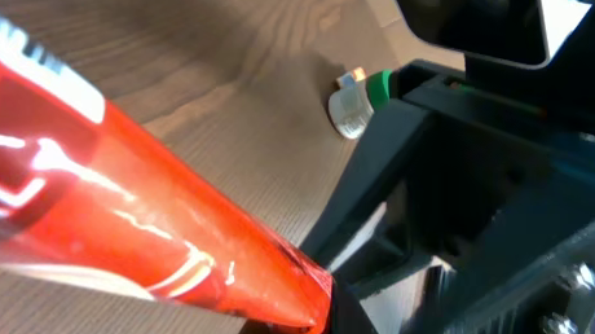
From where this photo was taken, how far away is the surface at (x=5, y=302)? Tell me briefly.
Looks like 21.4 cm.
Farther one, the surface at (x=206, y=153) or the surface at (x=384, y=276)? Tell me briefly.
The surface at (x=206, y=153) is further.
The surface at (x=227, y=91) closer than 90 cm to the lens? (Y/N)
Y
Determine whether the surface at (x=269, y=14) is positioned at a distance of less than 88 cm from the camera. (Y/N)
Y
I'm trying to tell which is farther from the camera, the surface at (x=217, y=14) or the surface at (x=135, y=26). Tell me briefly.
the surface at (x=217, y=14)
